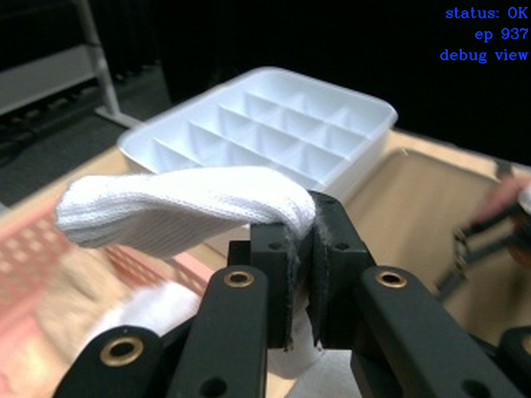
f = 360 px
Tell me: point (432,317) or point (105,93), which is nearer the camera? point (432,317)
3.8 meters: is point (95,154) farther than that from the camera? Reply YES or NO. NO
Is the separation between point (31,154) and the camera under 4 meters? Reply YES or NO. YES
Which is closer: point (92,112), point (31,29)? point (31,29)
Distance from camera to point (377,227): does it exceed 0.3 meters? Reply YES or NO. YES
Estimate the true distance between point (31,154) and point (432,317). 2.03 meters
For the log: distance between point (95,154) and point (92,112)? 0.44 meters
